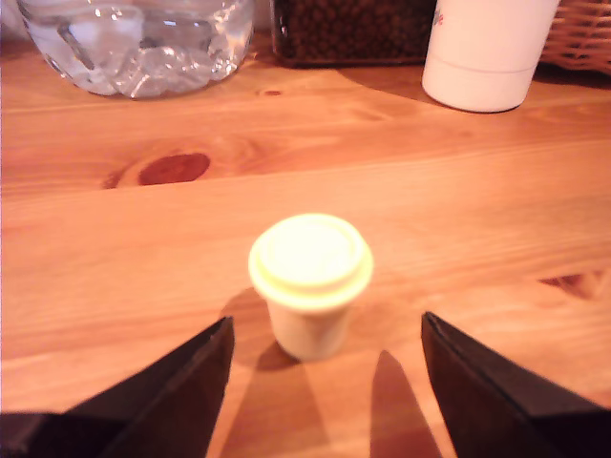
farther from lens, the orange-brown pine table near (457, 210) or the surface at (128, 265):
the orange-brown pine table near (457, 210)
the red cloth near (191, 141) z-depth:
red cloth not visible
